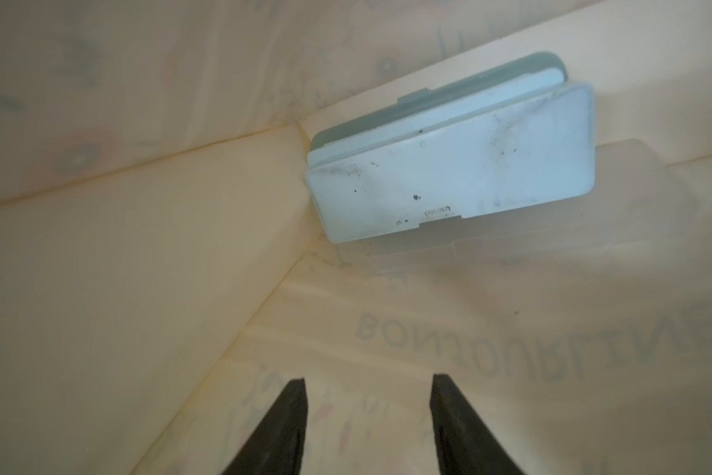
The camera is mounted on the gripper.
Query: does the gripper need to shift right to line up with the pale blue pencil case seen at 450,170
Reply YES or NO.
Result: YES
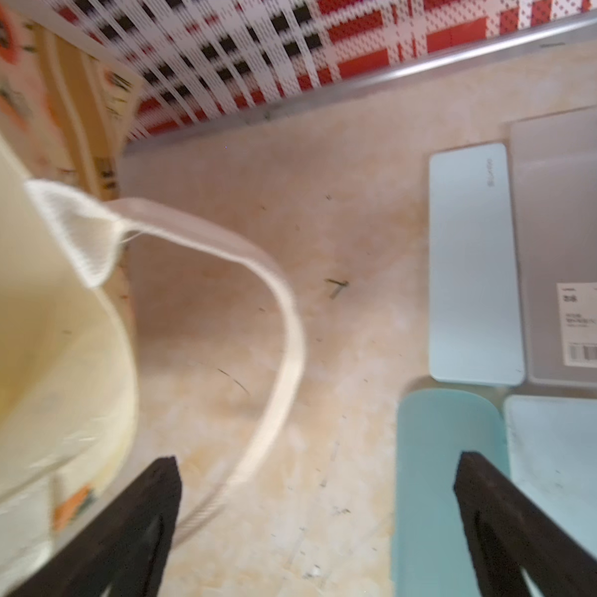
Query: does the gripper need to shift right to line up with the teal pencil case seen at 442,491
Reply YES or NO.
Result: YES
